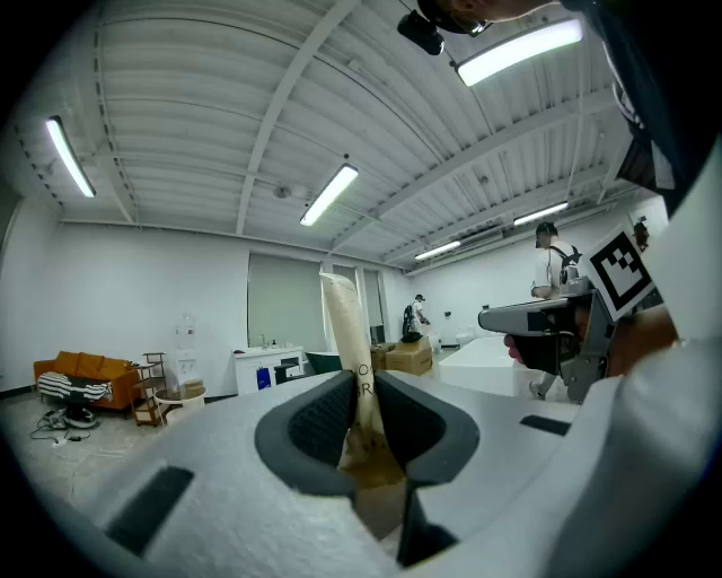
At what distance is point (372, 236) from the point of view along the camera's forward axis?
3.72 metres

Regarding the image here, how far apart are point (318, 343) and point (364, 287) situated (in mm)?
1925

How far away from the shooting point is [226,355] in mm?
2217

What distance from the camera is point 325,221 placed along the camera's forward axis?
117.64 inches

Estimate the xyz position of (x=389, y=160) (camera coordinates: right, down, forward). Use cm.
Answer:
(33.8, -157.9, 180.2)

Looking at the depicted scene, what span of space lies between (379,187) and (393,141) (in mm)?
760

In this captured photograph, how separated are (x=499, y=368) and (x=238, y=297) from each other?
3.71 m

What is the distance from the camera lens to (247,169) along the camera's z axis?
146.7 cm

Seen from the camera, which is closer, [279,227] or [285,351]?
[285,351]

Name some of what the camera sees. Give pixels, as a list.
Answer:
- tube (344, 326)

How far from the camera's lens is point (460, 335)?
4.17 m

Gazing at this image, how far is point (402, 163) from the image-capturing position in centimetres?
184.1

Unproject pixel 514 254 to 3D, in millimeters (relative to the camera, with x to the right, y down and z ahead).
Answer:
(3996, -884, 3529)

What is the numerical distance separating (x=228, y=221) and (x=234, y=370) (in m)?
2.53

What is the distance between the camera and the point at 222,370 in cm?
210.9

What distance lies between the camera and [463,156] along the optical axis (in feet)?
5.25

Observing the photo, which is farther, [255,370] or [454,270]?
[454,270]
